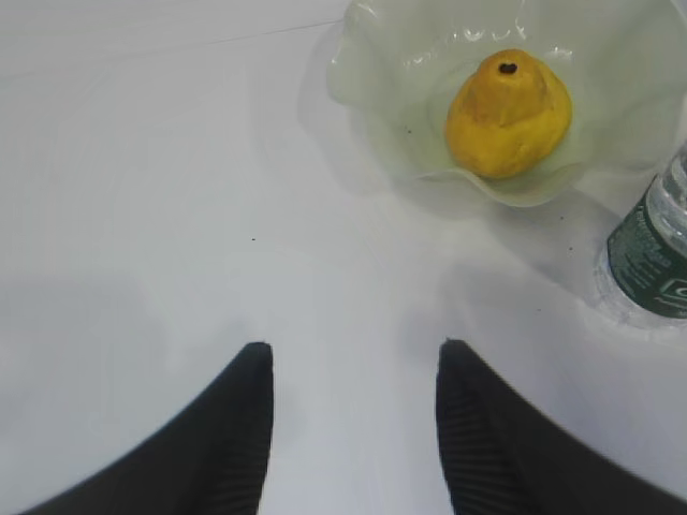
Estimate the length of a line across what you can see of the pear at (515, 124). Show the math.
True size ≈ 6.6 cm
Edge pixels: (465, 84), (550, 153)
Size in pixels = sqrt((550 - 465)^2 + (153 - 84)^2) = 109 px
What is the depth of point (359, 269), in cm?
32.7
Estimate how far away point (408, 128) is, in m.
0.372
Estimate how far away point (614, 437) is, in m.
0.268
